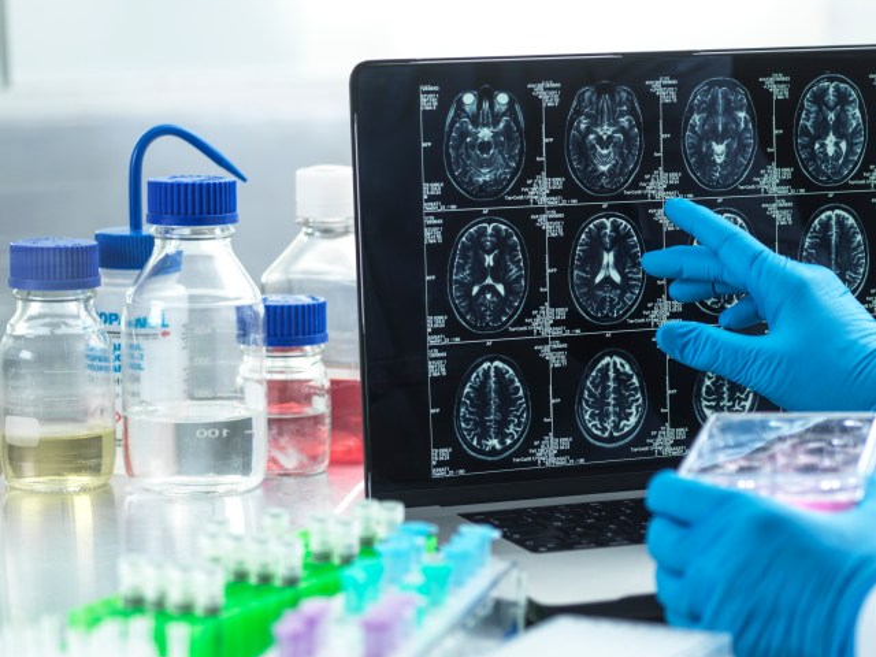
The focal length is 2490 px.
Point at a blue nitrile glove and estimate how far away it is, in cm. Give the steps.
Pixel: (779, 576)
Edge pixels: (648, 538), (861, 601)
Span in pixels = sqrt((861 - 648)**2 + (601 - 538)**2) = 222 px
Real span ~ 10.3 cm
Depth = focal length * real span / span in pixels = 2490 * 10.3 / 222 = 115.5 cm
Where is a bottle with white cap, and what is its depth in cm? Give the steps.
Pixel: (331, 284)
Edge pixels: (312, 166), (348, 461)
Span in pixels = sqrt((348 - 312)**2 + (461 - 166)**2) = 297 px
Real span ~ 19.3 cm
Depth = focal length * real span / span in pixels = 2490 * 19.3 / 297 = 161.8 cm
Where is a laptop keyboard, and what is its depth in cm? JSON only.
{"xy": [634, 518], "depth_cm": 140.6}
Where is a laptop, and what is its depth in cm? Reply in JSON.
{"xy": [581, 307], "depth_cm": 144.5}
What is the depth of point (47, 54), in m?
1.91
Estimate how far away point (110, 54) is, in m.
1.94
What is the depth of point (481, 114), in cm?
142.0
